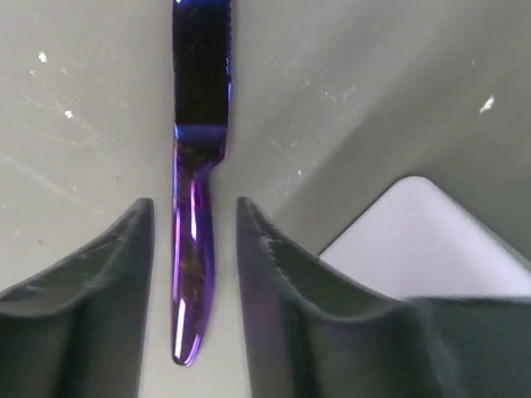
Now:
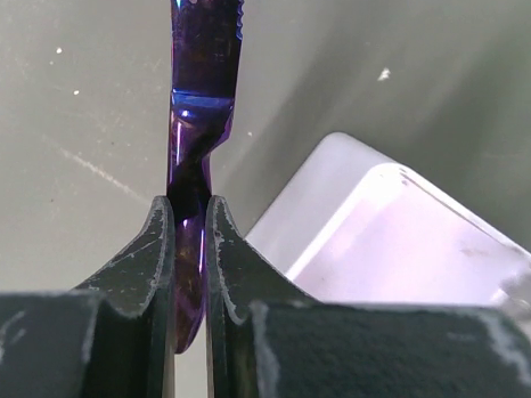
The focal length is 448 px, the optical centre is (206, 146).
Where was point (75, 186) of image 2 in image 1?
[69, 227]
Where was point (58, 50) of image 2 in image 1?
[41, 56]
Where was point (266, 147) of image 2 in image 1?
[318, 190]
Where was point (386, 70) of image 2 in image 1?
[491, 99]
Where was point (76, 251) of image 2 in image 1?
hidden
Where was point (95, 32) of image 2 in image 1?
[92, 32]
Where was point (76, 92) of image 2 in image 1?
[68, 114]
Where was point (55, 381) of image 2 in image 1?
on the gripper
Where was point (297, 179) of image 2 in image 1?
[358, 236]
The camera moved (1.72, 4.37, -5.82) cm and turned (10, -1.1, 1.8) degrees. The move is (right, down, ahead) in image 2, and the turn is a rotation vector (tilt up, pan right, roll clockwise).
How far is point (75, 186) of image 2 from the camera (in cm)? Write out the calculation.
In image 1: (69, 227)
Lens distortion: small
Corrected for the turn = (69, 227) rotated by (-10, 1.1, -1.8) degrees = (76, 315)
Shift in y = 315 − 186 = 129 px
Pixels from centre = 315 − 146 = 169 px
Depth = (focal length × move down − pixels from centre × move ahead) / shift = (448 × 4.37 − 169 × (-5.82)) / 129 = (1957.76 − (-983.58)) / 129 = 2941.34 / 129 = 22.8 cm
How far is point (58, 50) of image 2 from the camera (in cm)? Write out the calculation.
In image 1: (41, 56)
Lens distortion: small
Corrected for the turn = (41, 56) rotated by (-10, 1.1, -1.8) degrees = (52, 141)
Shift in y = 141 − 50 = 91 px
Pixels from centre = 141 − 146 = -5 px
Depth = (focal length × move down − pixels from centre × move ahead) / shift = (448 × 4.37 − (-5) × (-5.82)) / 91 = (1957.76 − 29.1) / 91 = 1928.66 / 91 = 21.2 cm
